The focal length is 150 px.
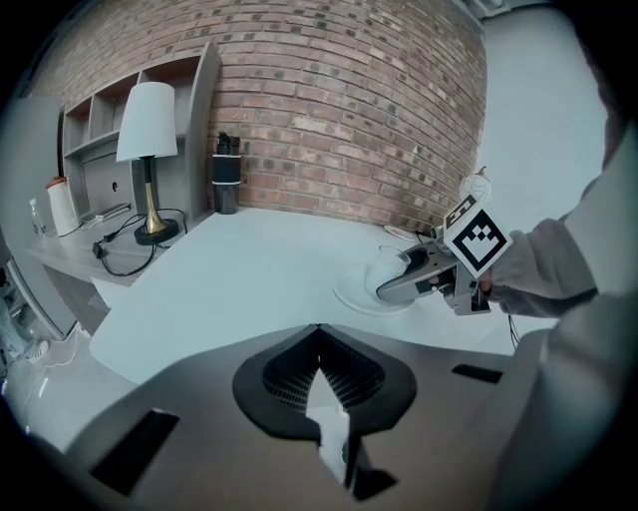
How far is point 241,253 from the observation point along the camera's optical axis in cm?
28.5

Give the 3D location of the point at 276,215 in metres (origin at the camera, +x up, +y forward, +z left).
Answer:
(0.142, 0.526, 0.148)

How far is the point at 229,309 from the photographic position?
6.77 inches

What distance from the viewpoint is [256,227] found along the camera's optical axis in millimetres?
404

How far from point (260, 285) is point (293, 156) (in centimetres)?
47.8

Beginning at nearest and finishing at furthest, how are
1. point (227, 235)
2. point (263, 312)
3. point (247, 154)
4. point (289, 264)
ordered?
1. point (263, 312)
2. point (289, 264)
3. point (227, 235)
4. point (247, 154)

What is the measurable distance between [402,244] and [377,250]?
7.38 inches

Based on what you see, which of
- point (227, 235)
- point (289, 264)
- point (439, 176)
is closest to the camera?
point (289, 264)

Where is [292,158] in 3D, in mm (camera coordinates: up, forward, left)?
(346, 486, 90)

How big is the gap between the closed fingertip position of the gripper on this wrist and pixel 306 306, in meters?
0.102

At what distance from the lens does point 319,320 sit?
0.190 m

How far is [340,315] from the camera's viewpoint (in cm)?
20.4

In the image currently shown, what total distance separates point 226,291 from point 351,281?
0.210 meters

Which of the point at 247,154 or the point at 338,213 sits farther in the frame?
the point at 338,213

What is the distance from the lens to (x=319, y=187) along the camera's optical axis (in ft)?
1.829

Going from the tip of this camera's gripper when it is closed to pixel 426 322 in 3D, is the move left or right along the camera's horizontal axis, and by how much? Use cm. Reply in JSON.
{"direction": "right", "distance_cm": 18.0}

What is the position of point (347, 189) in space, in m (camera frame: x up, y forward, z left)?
(0.265, 0.579, -0.121)

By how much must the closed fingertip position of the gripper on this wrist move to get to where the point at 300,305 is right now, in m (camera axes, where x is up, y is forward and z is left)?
(-0.019, 0.096, 0.032)

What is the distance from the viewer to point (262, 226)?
0.421 metres

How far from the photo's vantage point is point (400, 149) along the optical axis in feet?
1.695

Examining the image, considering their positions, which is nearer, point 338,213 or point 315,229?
point 315,229

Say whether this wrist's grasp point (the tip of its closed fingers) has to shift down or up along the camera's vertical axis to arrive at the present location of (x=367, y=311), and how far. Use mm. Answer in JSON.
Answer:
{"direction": "down", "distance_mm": 34}

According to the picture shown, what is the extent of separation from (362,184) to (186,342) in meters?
0.680

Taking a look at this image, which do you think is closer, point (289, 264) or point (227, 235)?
point (289, 264)

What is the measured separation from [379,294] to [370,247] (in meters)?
0.253

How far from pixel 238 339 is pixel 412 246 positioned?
64.4 cm

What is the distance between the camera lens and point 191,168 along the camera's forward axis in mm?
344
